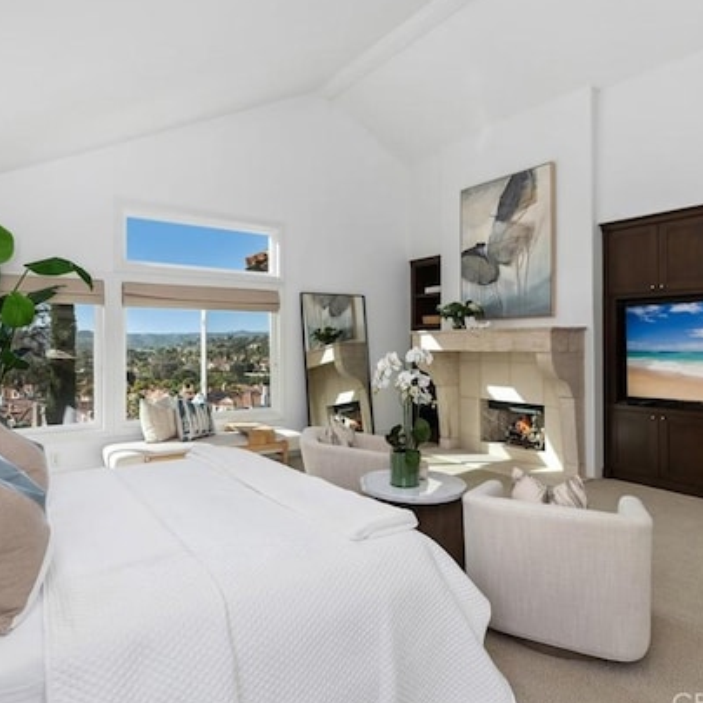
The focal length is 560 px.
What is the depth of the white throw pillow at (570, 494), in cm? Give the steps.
Opposite edges: (548, 494), (586, 494)
Physical size: about 15.1 cm
Apparent size = 586 - 548 = 38 px
Distance from the camera = focal length * physical size / apparent size = 560 * 15.1 / 38 = 222.5 cm
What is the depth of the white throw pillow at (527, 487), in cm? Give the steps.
Opposite edges: (511, 490), (547, 490)
Physical size: about 14.8 cm
Apparent size = 547 - 511 = 36 px
Distance from the camera = focal length * physical size / apparent size = 560 * 14.8 / 36 = 230.2 cm
